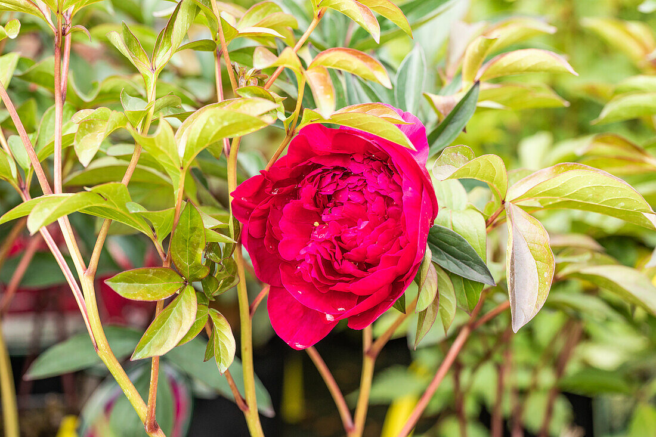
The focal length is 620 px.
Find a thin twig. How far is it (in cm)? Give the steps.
Location: (58, 108)
Endpoints: (58, 194), (59, 14)
Apparent span = sqrt((59 - 58)^2 + (194 - 14)^2) = 180 px
Actual span: about 9.1 cm
Depth = focal length * actual span / apparent span = 620 * 9.1 / 180 = 31.3 cm
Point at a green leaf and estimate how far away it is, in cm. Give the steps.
Location: (527, 265)
Endpoints: (520, 208), (527, 321)
Apparent span = sqrt((527 - 520)^2 + (321 - 208)^2) = 113 px
Actual span: about 5.6 cm
Depth = focal length * actual span / apparent span = 620 * 5.6 / 113 = 30.7 cm
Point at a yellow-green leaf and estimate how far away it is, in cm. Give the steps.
Location: (525, 64)
Endpoints: (479, 71), (566, 62)
Apparent span = sqrt((566 - 479)^2 + (71 - 62)^2) = 87 px
Actual span: about 5.6 cm
Depth = focal length * actual span / apparent span = 620 * 5.6 / 87 = 39.9 cm
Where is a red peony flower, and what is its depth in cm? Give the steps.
Location: (339, 226)
Endpoints: (277, 332), (404, 112)
Apparent span = sqrt((404 - 277)^2 + (332 - 112)^2) = 254 px
Actual span: about 12.2 cm
Depth = focal length * actual span / apparent span = 620 * 12.2 / 254 = 29.8 cm
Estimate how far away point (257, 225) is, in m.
0.307
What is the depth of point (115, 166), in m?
0.434
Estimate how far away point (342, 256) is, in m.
0.299
